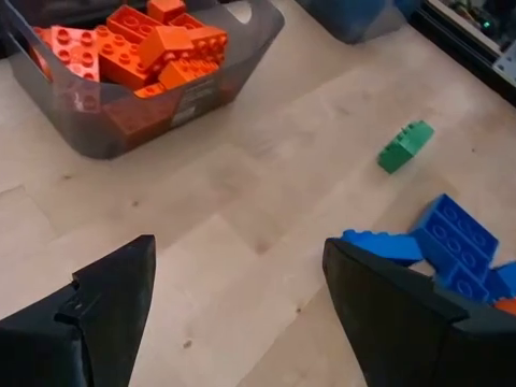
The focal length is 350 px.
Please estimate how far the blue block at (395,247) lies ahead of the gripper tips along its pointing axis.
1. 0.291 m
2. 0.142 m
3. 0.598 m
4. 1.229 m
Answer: 2
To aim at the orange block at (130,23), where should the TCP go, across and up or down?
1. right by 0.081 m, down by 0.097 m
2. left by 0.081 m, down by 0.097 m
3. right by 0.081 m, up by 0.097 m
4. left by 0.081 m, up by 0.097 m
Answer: 4
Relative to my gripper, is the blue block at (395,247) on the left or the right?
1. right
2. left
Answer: 1
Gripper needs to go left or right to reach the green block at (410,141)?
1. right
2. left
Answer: 1
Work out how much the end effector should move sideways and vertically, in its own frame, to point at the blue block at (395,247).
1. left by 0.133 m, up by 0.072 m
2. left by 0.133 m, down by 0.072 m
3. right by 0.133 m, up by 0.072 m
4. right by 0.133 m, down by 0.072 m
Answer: 4
